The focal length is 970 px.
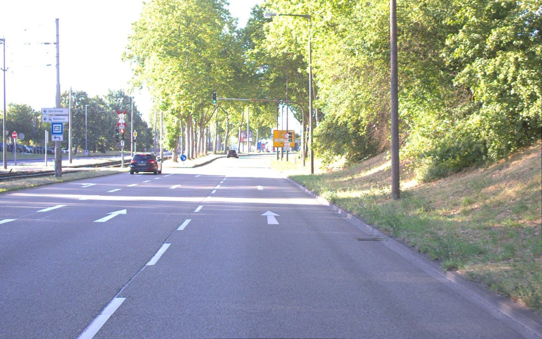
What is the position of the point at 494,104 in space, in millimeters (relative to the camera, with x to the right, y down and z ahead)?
(6439, -1730, 27602)

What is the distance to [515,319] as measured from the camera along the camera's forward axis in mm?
9131

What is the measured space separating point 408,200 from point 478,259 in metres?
12.5

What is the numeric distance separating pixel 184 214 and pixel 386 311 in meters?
14.8

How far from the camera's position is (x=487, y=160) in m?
27.8

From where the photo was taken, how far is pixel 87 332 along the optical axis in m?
8.43

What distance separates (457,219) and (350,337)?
11879 mm

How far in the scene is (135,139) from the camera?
74869 mm

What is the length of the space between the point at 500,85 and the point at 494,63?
74cm

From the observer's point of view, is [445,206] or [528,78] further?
[528,78]

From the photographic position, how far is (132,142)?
74940mm

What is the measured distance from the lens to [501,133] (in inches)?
1035

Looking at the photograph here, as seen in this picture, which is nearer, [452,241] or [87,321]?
[87,321]

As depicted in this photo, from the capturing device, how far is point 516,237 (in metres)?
15.6

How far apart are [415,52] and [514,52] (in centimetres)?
431

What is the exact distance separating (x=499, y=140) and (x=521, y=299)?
1728 cm

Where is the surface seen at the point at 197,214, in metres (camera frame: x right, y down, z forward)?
(-1.79, 1.20, 24.17)

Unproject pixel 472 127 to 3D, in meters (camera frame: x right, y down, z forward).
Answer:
(5.75, -1.07, 27.27)

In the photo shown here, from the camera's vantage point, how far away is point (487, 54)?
29.1 m

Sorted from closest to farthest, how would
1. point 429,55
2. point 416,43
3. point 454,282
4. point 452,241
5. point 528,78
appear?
point 454,282, point 452,241, point 528,78, point 416,43, point 429,55

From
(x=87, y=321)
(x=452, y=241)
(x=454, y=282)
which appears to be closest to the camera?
(x=87, y=321)

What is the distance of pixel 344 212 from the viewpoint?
25.5m

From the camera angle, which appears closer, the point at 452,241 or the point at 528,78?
the point at 452,241
